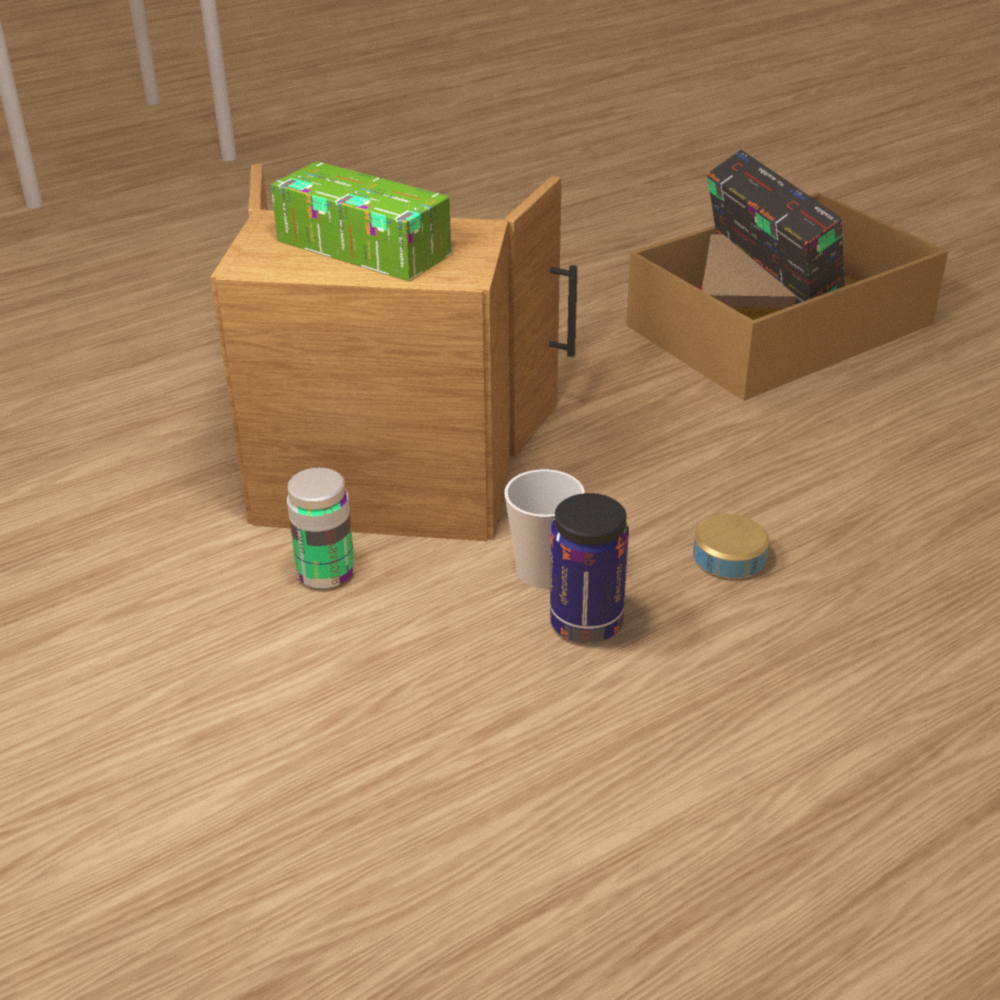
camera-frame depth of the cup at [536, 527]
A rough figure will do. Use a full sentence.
From the viewpoint of this photo, the cup at [536, 527] is 143 cm away.
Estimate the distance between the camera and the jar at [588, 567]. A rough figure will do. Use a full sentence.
The depth of the jar at [588, 567] is 135 cm.
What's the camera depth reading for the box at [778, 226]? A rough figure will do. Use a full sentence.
The box at [778, 226] is at a depth of 176 cm.
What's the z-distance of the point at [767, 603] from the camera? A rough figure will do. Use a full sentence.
The point at [767, 603] sits 146 cm from the camera.
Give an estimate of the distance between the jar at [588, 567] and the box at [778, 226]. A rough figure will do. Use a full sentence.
The jar at [588, 567] and the box at [778, 226] are 67 cm apart.
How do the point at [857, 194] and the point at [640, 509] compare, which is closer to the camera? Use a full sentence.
Weighing the point at [857, 194] against the point at [640, 509] for camera distance, the nearer is the point at [640, 509].
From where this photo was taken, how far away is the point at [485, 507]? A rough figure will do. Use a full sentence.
Relative to the camera, the point at [485, 507] sits at a depth of 153 cm.
